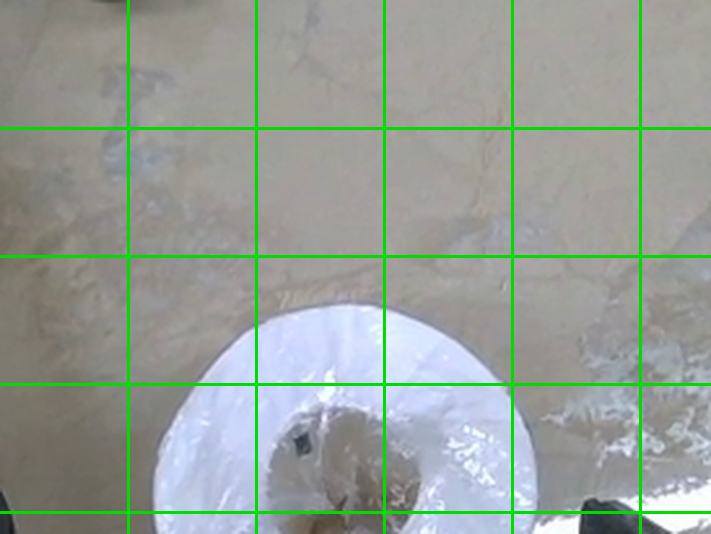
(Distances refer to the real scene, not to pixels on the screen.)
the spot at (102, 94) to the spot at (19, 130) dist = 3.8 cm
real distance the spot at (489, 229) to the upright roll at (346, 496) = 17.0 cm
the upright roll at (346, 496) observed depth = 25.3 cm
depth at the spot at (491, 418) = 25.9 cm
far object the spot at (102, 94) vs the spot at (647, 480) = the spot at (102, 94)
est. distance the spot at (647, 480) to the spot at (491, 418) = 11.9 cm
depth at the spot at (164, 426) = 37.2 cm
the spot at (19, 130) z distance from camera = 43.2 cm
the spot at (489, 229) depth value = 39.7 cm
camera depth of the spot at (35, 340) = 39.0 cm
